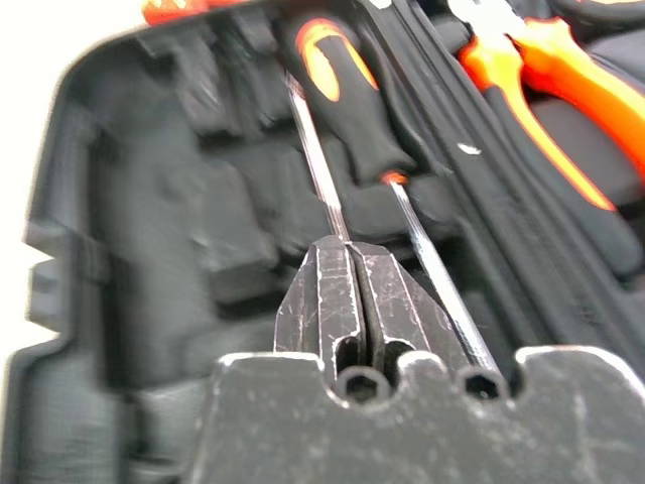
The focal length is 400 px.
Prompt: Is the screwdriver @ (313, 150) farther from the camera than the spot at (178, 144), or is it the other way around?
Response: spot at (178, 144)

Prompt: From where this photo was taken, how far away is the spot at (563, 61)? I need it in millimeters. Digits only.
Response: 144

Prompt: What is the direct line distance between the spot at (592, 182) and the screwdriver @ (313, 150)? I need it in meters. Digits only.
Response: 0.092

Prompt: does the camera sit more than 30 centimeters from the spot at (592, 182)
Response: No.

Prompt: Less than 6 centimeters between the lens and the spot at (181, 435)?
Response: No.

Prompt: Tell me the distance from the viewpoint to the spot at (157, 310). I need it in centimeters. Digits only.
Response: 12.7

